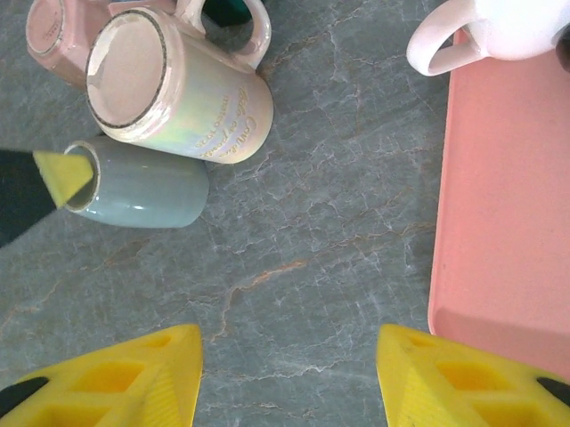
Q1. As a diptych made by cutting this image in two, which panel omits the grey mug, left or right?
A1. right

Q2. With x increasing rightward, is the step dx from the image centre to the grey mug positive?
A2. no

